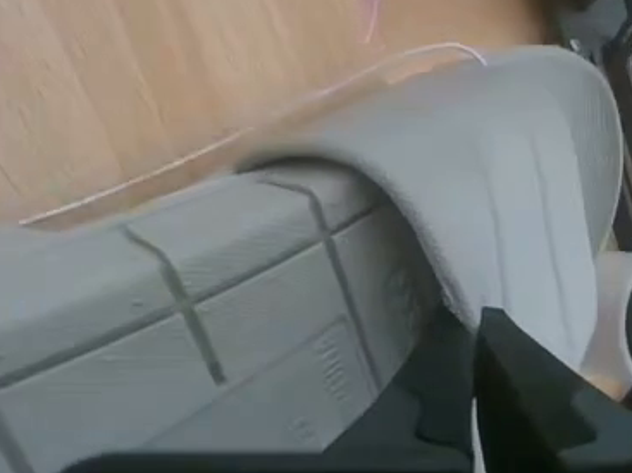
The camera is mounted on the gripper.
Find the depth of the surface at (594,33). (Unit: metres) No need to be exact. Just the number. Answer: 0.41
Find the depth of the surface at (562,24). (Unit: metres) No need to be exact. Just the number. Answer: 0.41
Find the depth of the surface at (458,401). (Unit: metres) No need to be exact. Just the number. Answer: 0.06
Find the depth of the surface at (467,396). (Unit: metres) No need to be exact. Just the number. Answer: 0.07
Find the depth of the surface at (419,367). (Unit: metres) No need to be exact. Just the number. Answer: 0.07
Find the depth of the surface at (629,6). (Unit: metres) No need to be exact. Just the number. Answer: 0.39
